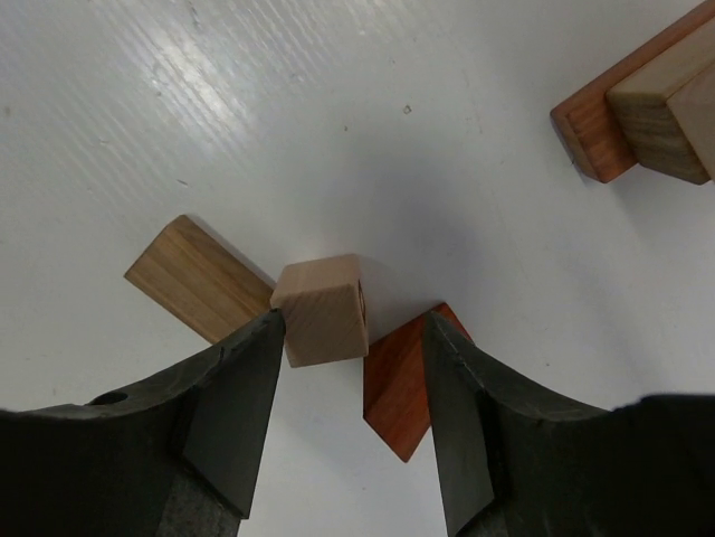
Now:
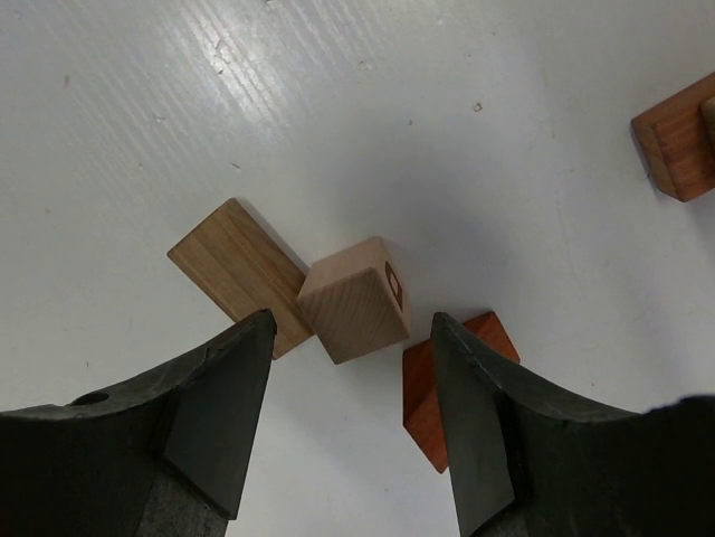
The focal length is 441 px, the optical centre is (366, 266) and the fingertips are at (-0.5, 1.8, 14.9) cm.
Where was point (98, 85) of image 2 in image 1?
[40, 115]
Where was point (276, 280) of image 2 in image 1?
[233, 288]
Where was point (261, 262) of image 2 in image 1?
[216, 272]
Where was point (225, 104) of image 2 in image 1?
[166, 124]
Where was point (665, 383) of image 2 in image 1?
[616, 360]
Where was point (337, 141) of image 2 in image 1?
[279, 151]
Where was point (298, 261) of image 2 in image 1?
[254, 267]
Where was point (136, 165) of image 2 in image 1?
[85, 189]
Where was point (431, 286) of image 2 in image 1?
[385, 282]
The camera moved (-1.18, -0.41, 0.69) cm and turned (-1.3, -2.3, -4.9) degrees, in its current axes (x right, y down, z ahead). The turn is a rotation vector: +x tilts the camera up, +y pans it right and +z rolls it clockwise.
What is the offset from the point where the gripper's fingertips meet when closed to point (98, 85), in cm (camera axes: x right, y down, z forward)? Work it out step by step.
Same point in image 1: (40, 115)
Lens distortion: small
Corrected for the turn = (40, 115) rotated by (1.3, 2.3, 4.9) degrees = (78, 82)
Disparity in x = 78 - 98 = -20 px
Pixels from centre = 78 - 366 = -288 px
Depth = (focal length × move right - pixels from centre × move ahead) / disparity = (441 × (-1.18) - (-288) × 0.69) / (-20) = (-520.38 - (-198.72)) / (-20) = -321.66 / (-20) = 16.1 cm
Right of the camera = (x - centre x) × depth / focal length = (98 - 366) × 16.1 / 441 = -9.8 cm
Down from the camera = (y - centre y) × depth / focal length = (85 - 266) × 16.1 / 441 = -6.6 cm
Offset = (right, down, depth) - fingertips = (-9.8, -6.6, 16.1) - (-0.5, 1.8, 14.9) = (-9.3, -8.4, 1.2) cm
Between the fingers? no
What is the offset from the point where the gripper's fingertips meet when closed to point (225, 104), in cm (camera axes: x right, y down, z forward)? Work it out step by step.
Same point in image 1: (166, 124)
Lens distortion: small
Corrected for the turn = (166, 124) rotated by (1.3, 2.3, 4.9) degrees = (199, 100)
Disparity in x = 199 - 225 = -26 px
Pixels from centre = 199 - 366 = -167 px
Depth = (focal length × move right - pixels from centre × move ahead) / disparity = (441 × (-1.18) - (-167) × 0.69) / (-26) = (-520.38 - (-115.23)) / (-26) = -405.15 / (-26) = 15.6 cm
Right of the camera = (x - centre x) × depth / focal length = (225 - 366) × 15.6 / 441 = -5.0 cm
Down from the camera = (y - centre y) × depth / focal length = (104 - 266) × 15.6 / 441 = -5.7 cm
Offset = (right, down, depth) - fingertips = (-5.0, -5.7, 15.6) - (-0.5, 1.8, 14.9) = (-4.5, -7.5, 0.7) cm
Between the fingers? no
